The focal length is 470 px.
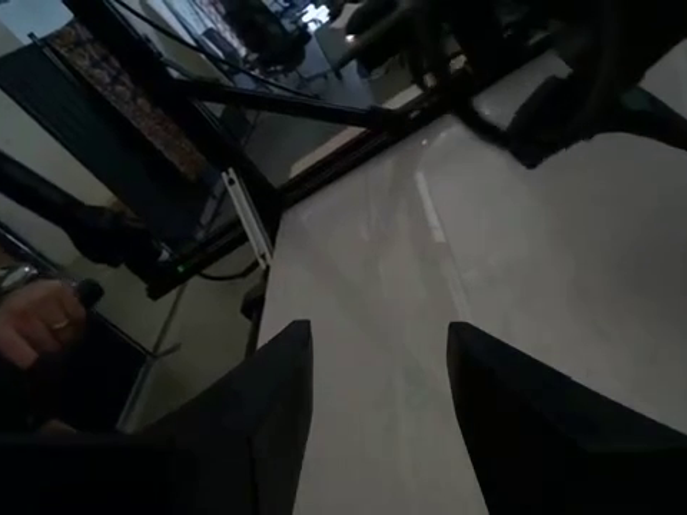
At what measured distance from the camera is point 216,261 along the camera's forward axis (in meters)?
0.75

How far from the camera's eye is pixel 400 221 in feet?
1.61

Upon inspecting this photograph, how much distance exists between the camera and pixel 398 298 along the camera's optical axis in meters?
0.40

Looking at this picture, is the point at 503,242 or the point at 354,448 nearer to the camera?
the point at 354,448

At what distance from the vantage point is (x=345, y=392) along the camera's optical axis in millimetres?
358

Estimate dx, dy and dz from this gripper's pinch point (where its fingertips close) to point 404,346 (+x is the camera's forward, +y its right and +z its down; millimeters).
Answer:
(246, 37, 49)

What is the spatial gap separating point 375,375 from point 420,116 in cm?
39.4

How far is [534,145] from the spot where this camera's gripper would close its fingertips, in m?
0.21

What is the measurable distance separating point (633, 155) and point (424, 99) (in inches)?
13.28

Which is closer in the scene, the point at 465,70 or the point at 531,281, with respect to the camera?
the point at 531,281

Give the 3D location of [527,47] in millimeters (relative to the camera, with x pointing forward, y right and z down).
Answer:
(564, 223, -255)

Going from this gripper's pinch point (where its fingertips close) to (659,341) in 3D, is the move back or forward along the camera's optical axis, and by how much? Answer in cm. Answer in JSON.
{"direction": "forward", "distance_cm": 13.8}

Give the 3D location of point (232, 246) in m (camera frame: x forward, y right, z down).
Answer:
(0.727, -0.174, -0.017)

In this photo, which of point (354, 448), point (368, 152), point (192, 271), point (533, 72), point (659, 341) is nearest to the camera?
point (659, 341)

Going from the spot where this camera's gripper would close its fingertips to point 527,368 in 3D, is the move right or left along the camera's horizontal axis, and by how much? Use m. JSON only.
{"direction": "right", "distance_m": 0.022}

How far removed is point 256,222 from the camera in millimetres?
643

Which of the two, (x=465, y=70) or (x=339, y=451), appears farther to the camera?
(x=465, y=70)

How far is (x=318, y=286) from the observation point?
1.622ft

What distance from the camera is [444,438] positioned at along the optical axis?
0.907 ft

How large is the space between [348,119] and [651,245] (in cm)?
41.9

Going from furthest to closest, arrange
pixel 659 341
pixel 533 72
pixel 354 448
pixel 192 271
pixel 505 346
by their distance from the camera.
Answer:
pixel 192 271, pixel 533 72, pixel 354 448, pixel 659 341, pixel 505 346

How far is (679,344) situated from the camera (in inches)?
9.47

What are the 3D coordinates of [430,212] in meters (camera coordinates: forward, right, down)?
(0.470, 0.087, -0.045)

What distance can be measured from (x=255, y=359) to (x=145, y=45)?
609 mm

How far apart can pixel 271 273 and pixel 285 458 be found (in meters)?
0.52

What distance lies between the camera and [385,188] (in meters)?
0.56

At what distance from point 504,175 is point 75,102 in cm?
345.3
